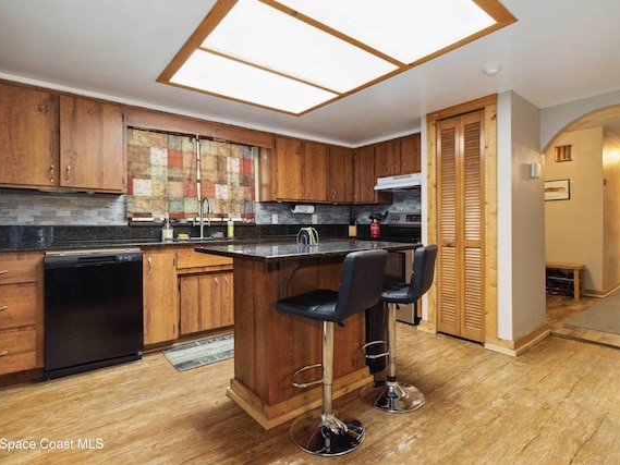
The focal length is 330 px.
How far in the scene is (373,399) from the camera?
7.27ft

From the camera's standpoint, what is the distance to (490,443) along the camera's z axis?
5.84 ft

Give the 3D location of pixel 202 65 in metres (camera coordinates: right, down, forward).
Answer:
(-0.79, -1.21, 2.40)

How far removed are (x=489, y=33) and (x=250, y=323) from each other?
2.33 m

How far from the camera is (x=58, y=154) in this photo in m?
2.78

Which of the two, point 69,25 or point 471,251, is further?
point 471,251

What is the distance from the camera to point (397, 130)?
4.31 metres

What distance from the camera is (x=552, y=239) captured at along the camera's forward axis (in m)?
5.63

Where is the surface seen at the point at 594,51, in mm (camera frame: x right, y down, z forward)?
(1970, -1254, 2336)

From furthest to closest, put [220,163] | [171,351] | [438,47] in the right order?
[220,163] → [171,351] → [438,47]

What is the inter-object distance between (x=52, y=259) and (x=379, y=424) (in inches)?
101

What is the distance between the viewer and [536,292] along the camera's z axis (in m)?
3.41

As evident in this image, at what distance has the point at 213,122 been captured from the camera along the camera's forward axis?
146 inches

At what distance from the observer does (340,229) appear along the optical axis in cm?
527

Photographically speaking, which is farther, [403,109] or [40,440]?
[403,109]

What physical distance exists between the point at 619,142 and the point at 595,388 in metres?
5.30

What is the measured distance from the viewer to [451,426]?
1.93 meters

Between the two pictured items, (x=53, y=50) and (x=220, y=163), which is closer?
(x=53, y=50)

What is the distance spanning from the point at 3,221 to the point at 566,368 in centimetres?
481

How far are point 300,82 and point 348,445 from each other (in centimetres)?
247

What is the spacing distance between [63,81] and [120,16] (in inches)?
49.6

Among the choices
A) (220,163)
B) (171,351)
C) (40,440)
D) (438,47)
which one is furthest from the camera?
(220,163)

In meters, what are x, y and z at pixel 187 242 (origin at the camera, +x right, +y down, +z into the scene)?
(-1.21, 0.10, 3.25)
